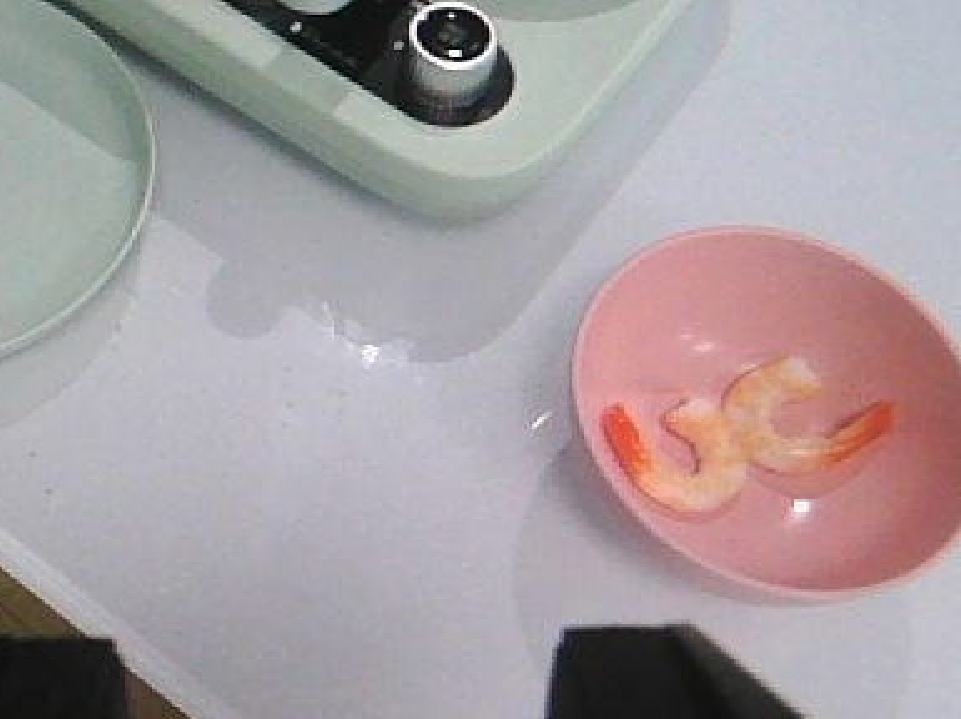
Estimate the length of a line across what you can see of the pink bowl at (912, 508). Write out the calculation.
True span ≈ 13.0 cm
Edges: (603, 286), (952, 540)
Apparent span = √((952 - 603)² + (540 - 286)²) = 432 px
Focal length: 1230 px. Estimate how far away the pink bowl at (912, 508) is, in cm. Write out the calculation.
Distance = focal length × true span / apparent span = 1230 × 13.0 / 432 = 37.0 cm
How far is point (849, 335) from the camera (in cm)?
43.2
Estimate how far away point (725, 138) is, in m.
0.52
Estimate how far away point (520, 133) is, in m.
0.44
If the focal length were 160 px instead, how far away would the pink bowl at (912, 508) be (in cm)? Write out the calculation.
Distance = focal length × true span / apparent span = 160 × 13.0 / 432 = 4.8 cm
